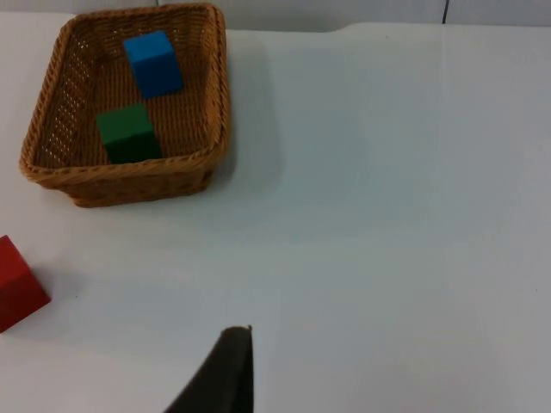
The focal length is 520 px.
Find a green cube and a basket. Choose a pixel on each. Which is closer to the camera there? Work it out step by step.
Green cube: pixel (125, 128), depth ≈ 50.6 cm
Basket: pixel (89, 81), depth ≈ 63.7 cm
Compare the depths: 50.6 < 63.7
Answer: green cube
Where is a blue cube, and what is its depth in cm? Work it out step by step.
Location: (150, 52)
Edges: (133, 71), (176, 56)
Size in the image = √((176 - 133)² + (71 - 56)²) = 46 px
Physical size ≈ 5.1 cm
Depth = focal length × physical size / size in the image = 520 × 5.1 / 46 = 57.7 cm
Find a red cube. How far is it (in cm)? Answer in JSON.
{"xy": [23, 296], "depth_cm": 43.7}
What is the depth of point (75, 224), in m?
0.52
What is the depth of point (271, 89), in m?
0.64
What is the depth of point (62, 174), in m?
0.47
